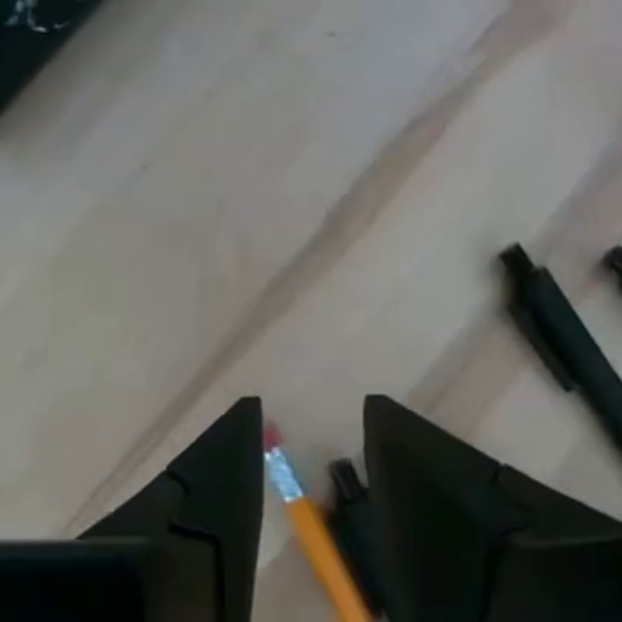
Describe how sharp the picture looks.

Soft and slightly blurry.

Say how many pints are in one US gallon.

There are eight pints in one US gallon.

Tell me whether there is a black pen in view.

Yes, there is a black pen in view.

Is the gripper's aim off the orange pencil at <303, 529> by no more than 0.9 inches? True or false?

False

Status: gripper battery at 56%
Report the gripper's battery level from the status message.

56%

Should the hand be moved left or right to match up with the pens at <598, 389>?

Right

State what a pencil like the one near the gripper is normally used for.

It is normally used for writing or drawing.

